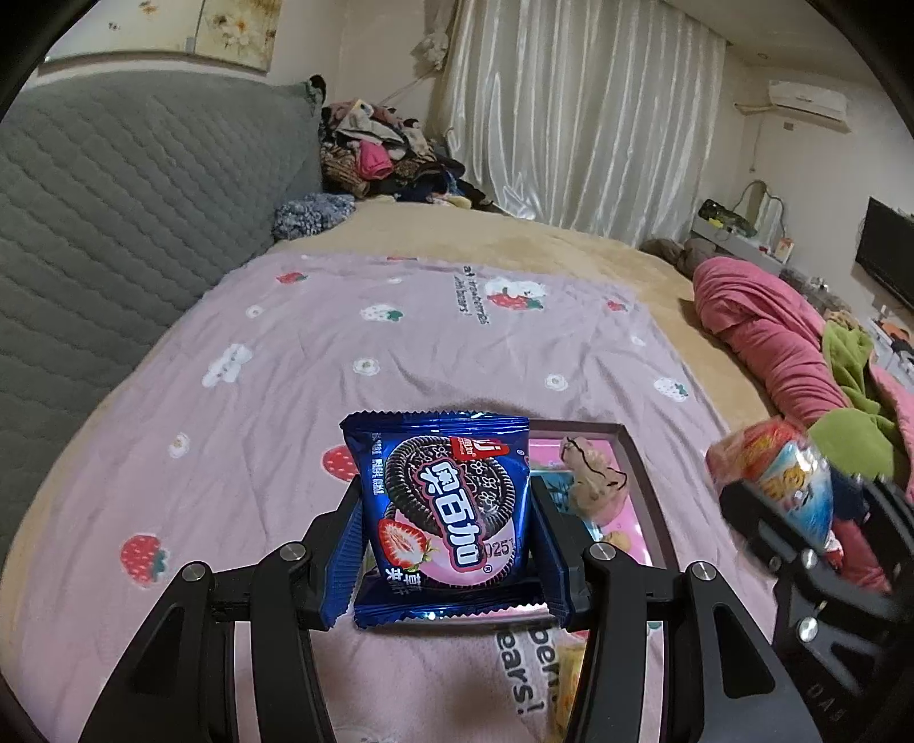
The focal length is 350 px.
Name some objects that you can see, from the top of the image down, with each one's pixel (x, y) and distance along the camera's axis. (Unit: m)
- clothes pile: [367, 150], 1.331 m
- pink blanket: [221, 450], 0.338 m

